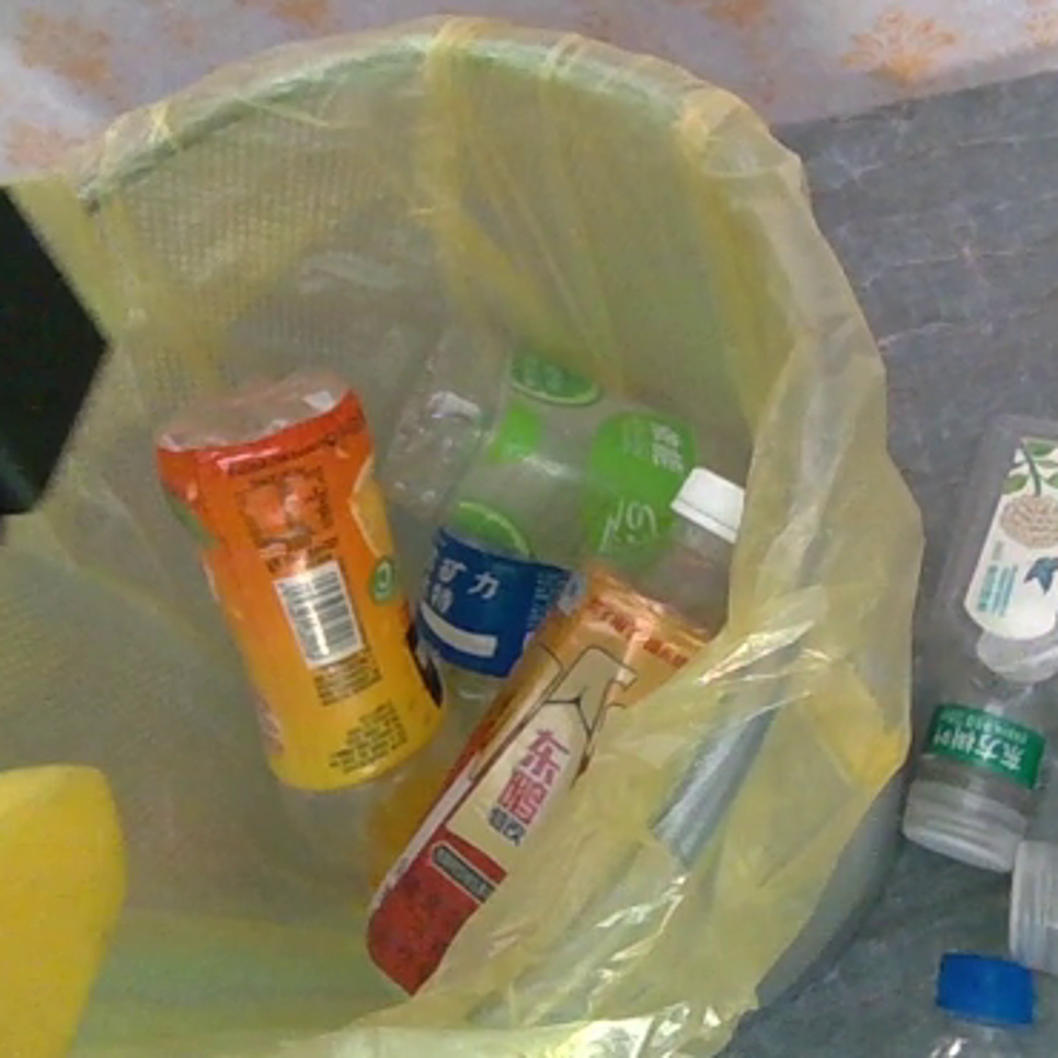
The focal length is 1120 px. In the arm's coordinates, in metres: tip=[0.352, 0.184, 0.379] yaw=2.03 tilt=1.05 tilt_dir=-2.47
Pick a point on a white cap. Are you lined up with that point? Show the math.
White cap: pixel (713, 504)
Spot straight below the gripper: (1022, 1018)
Gap right in the picture ≈ -0.061 m
Gap up in the picture ≈ 0.137 m
Picture right, in the arm's axes = (cos(yaw), sin(yaw)) = (cos(2.03), sin(2.03)) = (-0.443, 0.896)
Picture up, in the arm's axes = (-sin(yaw), cos(yaw)) = (-0.896, -0.443)
Move = gap right × picture right + gap up × picture up = -0.061 × (-0.443, 0.896) + 0.137 × (-0.896, -0.443) = (-0.096, -0.115) m
New position = tip + move = (0.352, 0.184) + (-0.096, -0.115) = (0.256, 0.069) m
Distance to move = √((-0.096)² + (-0.115)²) = 0.150 m
Lined up (within 0.02 m)? 0.150 ≥ 0.02, so no
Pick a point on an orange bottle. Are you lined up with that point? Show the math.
Orange bottle: pixel (304, 584)
Spot straight below the gripper: (1022, 1018)
Gap right in the picture ≈ -0.183 m
Gap up in the picture ≈ 0.114 m
Picture right, in the arm's axes = (cos(yaw), sin(yaw)) = (cos(2.03), sin(2.03)) = (-0.443, 0.896)
Picture up, in the arm's axes = (-sin(yaw), cos(yaw)) = (-0.896, -0.443)
Move = gap right × picture right + gap up × picture up = -0.183 × (-0.443, 0.896) + 0.114 × (-0.896, -0.443) = (-0.021, -0.214) m
New position = tip + move = (0.352, 0.184) + (-0.021, -0.214) = (0.331, -0.030) m
Distance to move = √((-0.021)² + (-0.214)²) = 0.215 m
Lined up (within 0.02 m)? 0.215 ≥ 0.02, so no
